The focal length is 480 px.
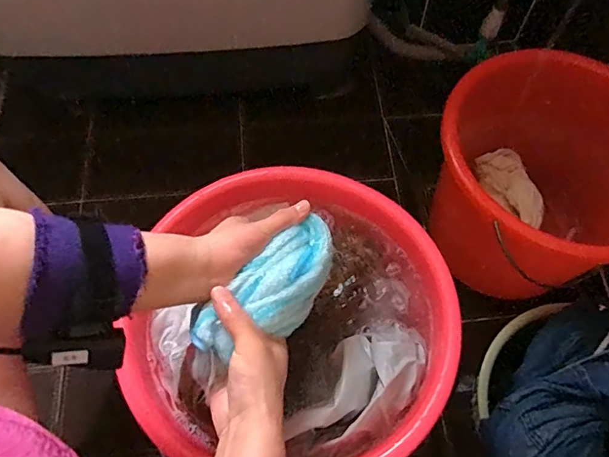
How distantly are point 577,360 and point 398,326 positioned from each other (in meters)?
0.274

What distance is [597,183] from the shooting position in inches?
30.57

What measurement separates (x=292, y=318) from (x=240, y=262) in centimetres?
7.2

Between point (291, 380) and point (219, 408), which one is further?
point (291, 380)

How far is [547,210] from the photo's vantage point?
2.866ft

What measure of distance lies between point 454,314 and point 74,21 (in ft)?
2.545

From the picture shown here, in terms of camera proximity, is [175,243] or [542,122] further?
[542,122]

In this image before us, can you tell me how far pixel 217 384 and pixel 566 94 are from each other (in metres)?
0.691

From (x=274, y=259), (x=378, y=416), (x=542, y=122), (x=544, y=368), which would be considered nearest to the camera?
(x=274, y=259)

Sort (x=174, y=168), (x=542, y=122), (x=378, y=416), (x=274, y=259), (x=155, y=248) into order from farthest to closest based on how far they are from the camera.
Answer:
1. (x=174, y=168)
2. (x=542, y=122)
3. (x=378, y=416)
4. (x=274, y=259)
5. (x=155, y=248)

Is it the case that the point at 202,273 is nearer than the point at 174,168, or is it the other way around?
the point at 202,273

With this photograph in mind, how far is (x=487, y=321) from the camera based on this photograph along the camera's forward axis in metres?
0.838

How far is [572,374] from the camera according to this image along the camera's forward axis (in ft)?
1.950

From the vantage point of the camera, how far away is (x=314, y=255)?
0.454m

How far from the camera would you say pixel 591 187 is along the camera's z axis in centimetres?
78.8

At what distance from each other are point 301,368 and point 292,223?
0.180 meters

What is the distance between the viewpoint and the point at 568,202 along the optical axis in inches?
32.88

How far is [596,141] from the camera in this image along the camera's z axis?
76.1cm

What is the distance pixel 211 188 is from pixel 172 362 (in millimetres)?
206

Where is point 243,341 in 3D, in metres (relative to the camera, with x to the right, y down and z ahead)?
(-0.049, 0.092, 0.399)

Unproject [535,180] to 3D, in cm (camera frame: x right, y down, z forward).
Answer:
(43.6, -9.0, 88.5)

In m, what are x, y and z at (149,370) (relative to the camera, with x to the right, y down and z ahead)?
(-0.170, 0.156, 0.542)

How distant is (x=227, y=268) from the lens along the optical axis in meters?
0.421
